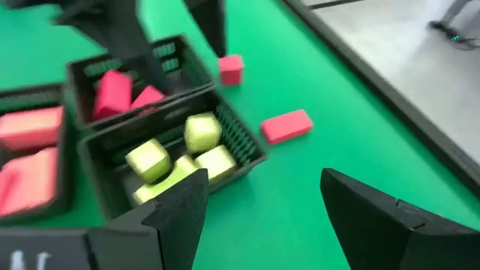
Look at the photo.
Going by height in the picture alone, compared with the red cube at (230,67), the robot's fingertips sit lower.
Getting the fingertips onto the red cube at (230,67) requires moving 28 mm to the left, 27 mm up and 256 mm forward.
